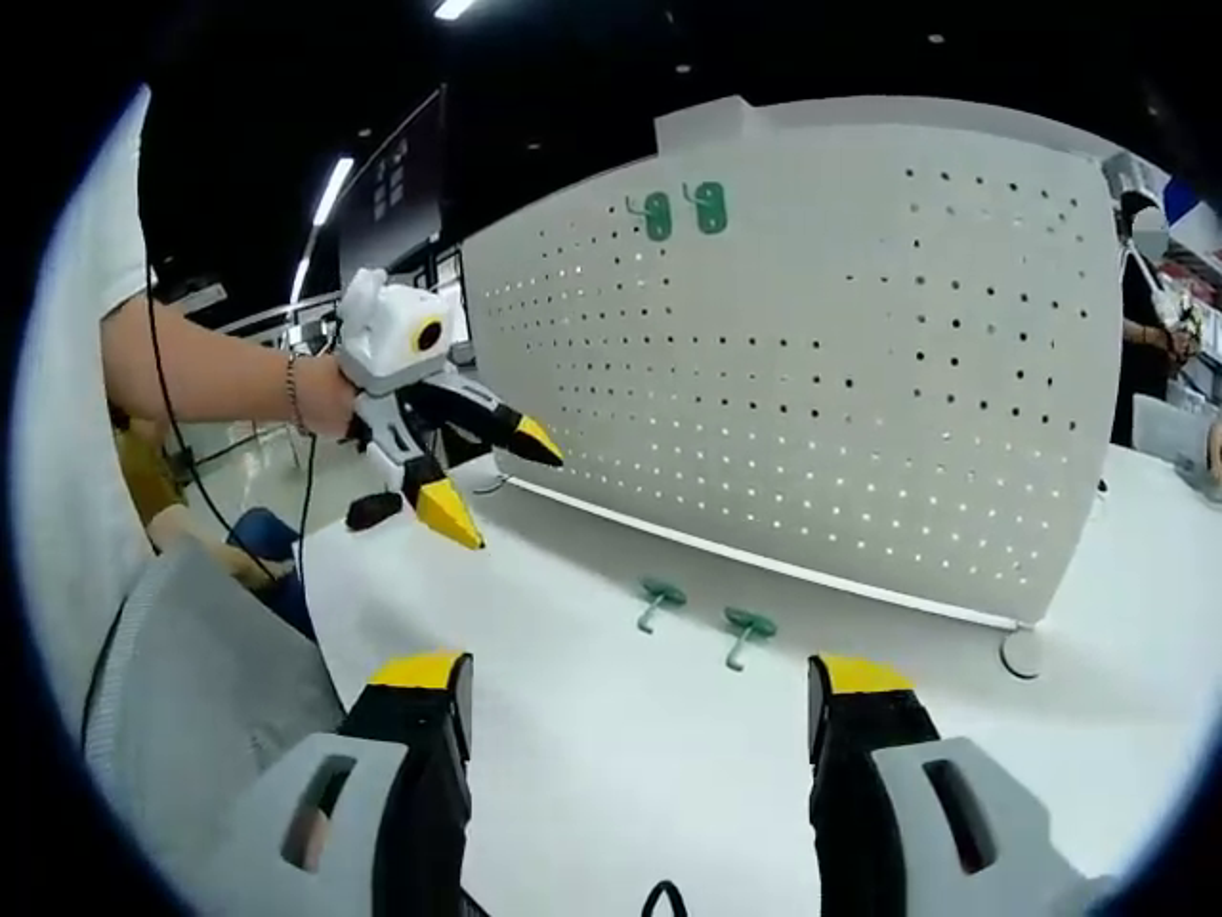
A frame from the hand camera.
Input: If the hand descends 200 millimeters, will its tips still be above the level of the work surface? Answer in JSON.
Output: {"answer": false}
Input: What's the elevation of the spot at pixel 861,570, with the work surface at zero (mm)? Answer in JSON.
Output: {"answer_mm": 25}
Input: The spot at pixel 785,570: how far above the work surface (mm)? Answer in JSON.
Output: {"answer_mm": 0}
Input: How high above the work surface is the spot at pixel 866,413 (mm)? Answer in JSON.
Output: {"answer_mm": 159}
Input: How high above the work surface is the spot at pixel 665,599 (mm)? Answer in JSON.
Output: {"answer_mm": 0}
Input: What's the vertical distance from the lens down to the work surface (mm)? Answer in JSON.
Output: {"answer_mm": 236}
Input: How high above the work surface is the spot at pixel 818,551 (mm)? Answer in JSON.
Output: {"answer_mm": 32}
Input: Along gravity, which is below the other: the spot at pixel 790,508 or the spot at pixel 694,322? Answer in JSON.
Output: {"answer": "spot at pixel 790,508"}
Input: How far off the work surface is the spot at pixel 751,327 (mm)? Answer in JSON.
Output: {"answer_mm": 217}
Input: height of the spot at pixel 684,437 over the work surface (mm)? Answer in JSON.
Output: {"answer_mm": 117}
